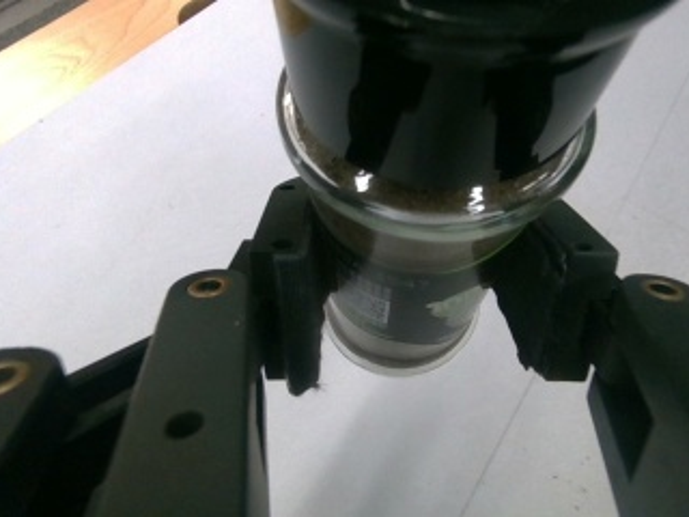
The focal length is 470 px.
[INFO] farthest of the spot at <489, 87> and the spot at <681, 268>: The spot at <681, 268>.
[INFO] deeper object, the spot at <403, 192> vs the spot at <653, 186>: The spot at <653, 186>.
[INFO] depth of the spot at <278, 446>: 7.4 inches.
[INFO] the spot at <35, 315> depth value: 8.6 inches.
[INFO] direct distance the spot at <35, 315>–the spot at <681, 268>: 12.2 inches.
[INFO] the spot at <502, 296> distance from viewpoint: 4.1 inches.
[INFO] dist the spot at <489, 87> to the spot at <278, 446>: 6.8 inches.
